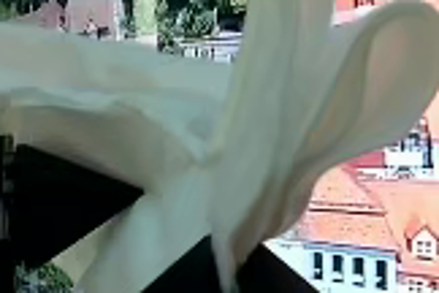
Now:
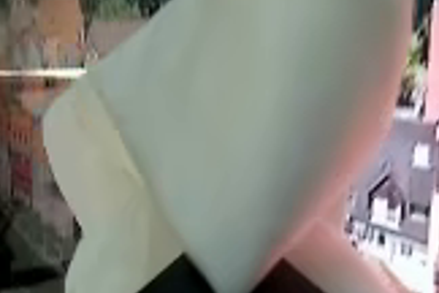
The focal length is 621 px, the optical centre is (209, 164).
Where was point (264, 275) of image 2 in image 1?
on the gripper
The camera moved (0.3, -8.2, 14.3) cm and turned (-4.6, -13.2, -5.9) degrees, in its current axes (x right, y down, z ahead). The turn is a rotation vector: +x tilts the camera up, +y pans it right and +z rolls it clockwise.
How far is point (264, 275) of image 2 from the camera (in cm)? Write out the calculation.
Same point in image 1: it moves with the camera, so can't triangulate
Estimated depth ≈ 13.6 cm
